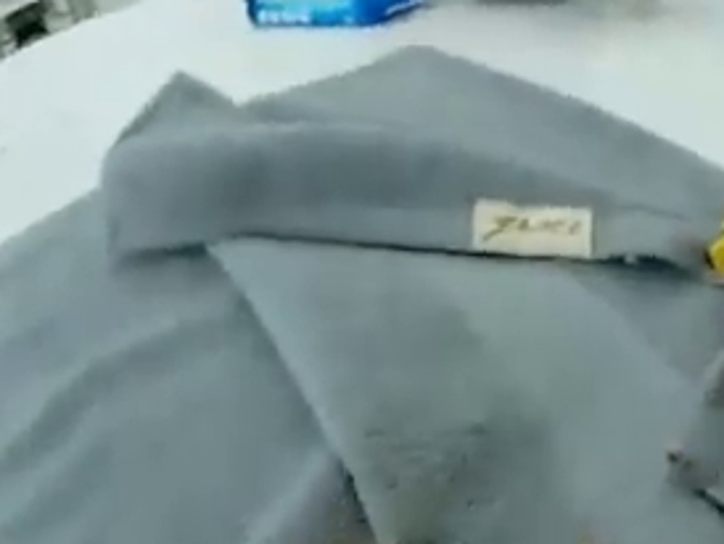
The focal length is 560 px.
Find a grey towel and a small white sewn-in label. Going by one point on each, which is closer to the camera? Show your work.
Grey towel: pixel (249, 368), depth ≈ 16.6 cm
Small white sewn-in label: pixel (508, 228), depth ≈ 19.9 cm
Compare the depths: 16.6 < 19.9
Closer to the camera: grey towel
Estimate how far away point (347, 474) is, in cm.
13.6
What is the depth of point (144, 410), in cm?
15.8
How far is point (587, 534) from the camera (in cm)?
11.9
